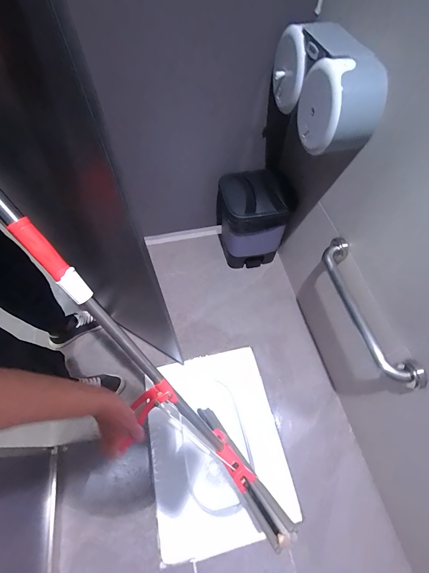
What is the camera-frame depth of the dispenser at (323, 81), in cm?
69.4
